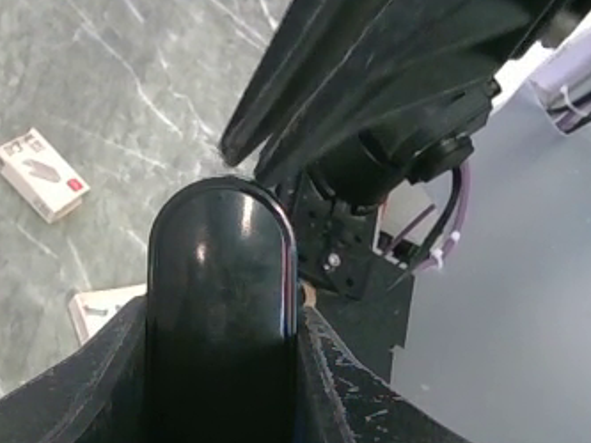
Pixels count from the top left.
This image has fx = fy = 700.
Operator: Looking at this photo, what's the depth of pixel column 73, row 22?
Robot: 0.495 meters.
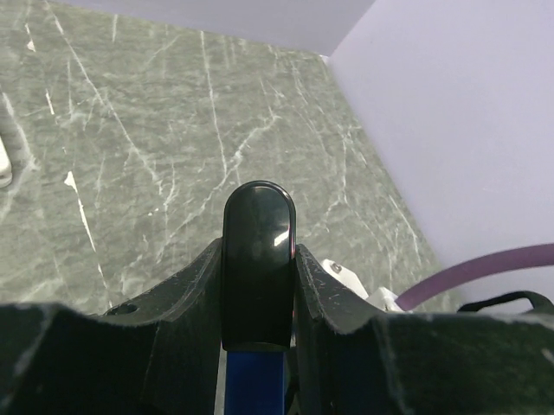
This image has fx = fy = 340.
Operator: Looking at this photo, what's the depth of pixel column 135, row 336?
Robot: 0.051 meters.
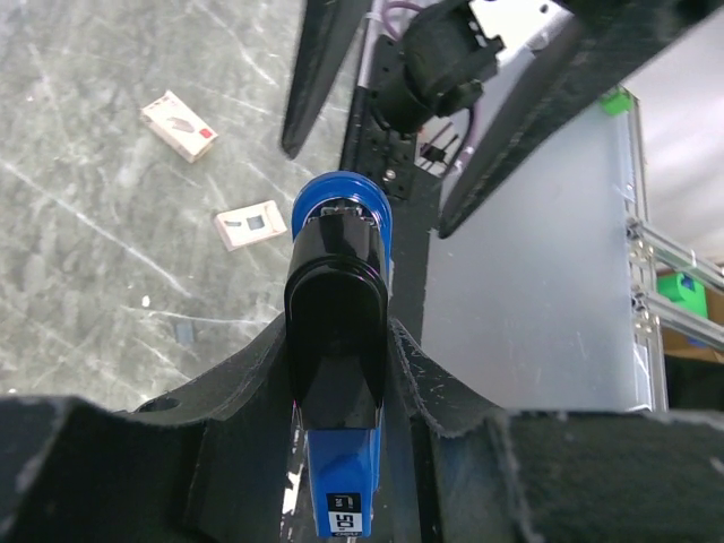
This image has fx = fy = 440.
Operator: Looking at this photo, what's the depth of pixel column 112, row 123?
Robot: 0.349 meters.
